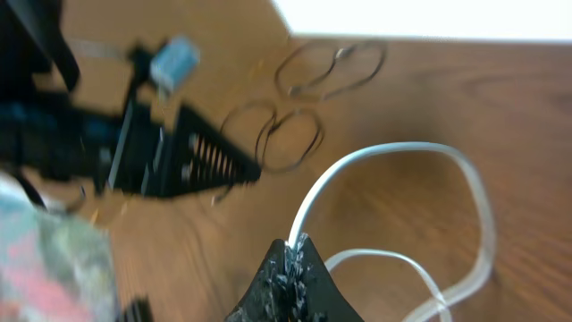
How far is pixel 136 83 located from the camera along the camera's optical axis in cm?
23.9

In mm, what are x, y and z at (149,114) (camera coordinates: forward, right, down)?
(194, -90, -30)

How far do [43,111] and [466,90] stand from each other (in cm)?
51.2

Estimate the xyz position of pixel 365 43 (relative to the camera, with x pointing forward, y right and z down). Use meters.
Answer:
(0.662, 0.189, -0.266)

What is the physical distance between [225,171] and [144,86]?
0.103 metres

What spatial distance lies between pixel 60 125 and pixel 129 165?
0.181ft

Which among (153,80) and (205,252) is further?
(205,252)

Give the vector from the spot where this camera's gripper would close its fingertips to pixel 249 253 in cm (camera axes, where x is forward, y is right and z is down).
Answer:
(38.9, -5.6, 12.2)

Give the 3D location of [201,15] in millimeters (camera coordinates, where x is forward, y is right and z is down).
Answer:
(768, -218, -382)

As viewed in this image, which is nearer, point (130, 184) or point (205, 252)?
point (130, 184)

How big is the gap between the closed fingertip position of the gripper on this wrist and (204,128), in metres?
0.133

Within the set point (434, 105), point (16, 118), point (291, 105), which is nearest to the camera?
point (16, 118)

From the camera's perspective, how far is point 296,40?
0.868m

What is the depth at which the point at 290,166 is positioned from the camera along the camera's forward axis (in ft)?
1.822

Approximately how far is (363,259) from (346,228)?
5.3cm

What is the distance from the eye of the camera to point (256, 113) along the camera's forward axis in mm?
743

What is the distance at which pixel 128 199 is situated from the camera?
2.712 ft

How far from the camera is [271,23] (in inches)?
34.70

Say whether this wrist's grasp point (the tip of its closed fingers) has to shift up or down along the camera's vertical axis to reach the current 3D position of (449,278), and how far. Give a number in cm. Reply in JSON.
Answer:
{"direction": "down", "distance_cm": 9.5}

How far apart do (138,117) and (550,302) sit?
0.380 m

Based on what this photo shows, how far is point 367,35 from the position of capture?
0.677 meters

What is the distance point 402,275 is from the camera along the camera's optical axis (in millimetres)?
340

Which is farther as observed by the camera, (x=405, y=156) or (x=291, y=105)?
(x=291, y=105)

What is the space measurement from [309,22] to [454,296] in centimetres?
73.8

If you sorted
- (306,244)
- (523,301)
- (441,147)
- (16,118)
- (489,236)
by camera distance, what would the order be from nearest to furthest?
1. (306,244)
2. (16,118)
3. (523,301)
4. (489,236)
5. (441,147)

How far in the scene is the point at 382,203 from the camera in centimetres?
40.7

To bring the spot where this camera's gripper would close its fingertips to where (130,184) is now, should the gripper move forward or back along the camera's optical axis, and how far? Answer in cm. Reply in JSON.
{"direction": "forward", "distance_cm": 9.2}
